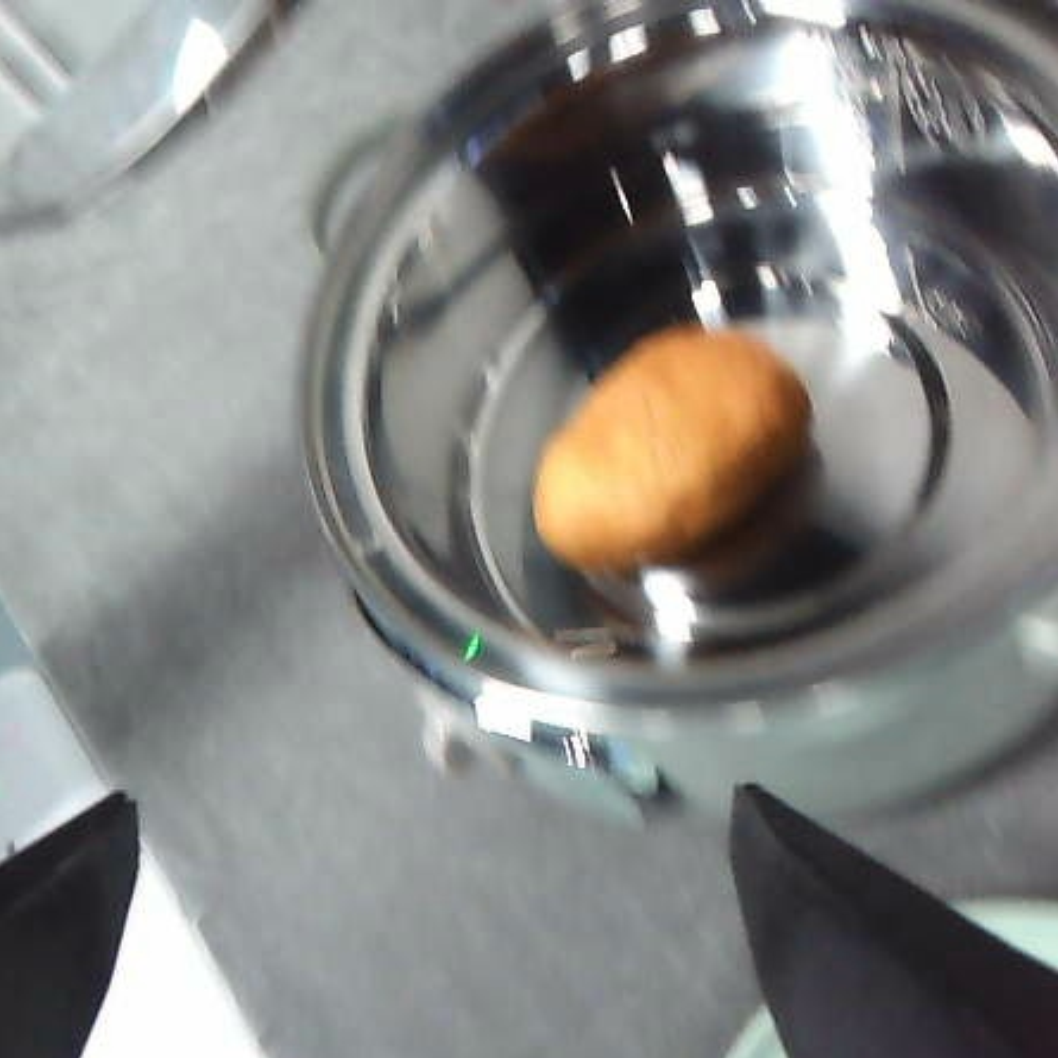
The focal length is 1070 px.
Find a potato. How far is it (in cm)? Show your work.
Position in the image: (685, 433)
Edges: (564, 561), (768, 348)
Span in pixels = sqrt((768 - 564)^2 + (561 - 348)^2) = 295 px
Real span ≈ 8.8 cm
Distance = focal length * real span / span in pixels = 1070 * 8.8 / 295 = 31.9 cm
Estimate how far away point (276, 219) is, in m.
0.570
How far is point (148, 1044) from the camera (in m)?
0.428
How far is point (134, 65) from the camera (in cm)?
66.9
